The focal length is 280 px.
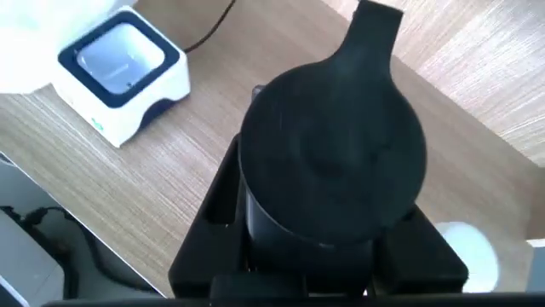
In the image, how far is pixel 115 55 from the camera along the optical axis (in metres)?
0.266

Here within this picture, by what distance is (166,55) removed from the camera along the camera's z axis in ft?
0.899

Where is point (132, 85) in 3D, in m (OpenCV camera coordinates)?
(-0.130, -0.060, 0.260)

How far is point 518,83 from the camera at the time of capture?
1.219 feet

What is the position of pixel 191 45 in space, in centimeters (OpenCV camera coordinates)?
(-10.5, -13.7, 36.5)

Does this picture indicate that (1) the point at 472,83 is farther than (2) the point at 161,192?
Yes

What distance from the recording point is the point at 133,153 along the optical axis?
0.297 meters

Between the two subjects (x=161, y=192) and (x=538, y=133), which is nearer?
(x=161, y=192)

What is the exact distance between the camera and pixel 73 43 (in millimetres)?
262

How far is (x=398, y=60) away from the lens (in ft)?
1.470

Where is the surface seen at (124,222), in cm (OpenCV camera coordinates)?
(-14.4, 7.1, 27.1)

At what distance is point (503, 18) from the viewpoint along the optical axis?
13.16 inches

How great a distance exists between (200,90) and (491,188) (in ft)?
1.415

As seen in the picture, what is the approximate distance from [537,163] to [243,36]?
49.1cm

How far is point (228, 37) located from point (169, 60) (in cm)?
13.8

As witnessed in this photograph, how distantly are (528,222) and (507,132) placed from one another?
0.439ft

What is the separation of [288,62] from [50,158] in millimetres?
302

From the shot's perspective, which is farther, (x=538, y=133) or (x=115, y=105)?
(x=538, y=133)

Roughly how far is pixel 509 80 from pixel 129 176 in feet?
1.628

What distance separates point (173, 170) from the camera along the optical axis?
0.301m

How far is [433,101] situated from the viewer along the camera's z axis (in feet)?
1.420
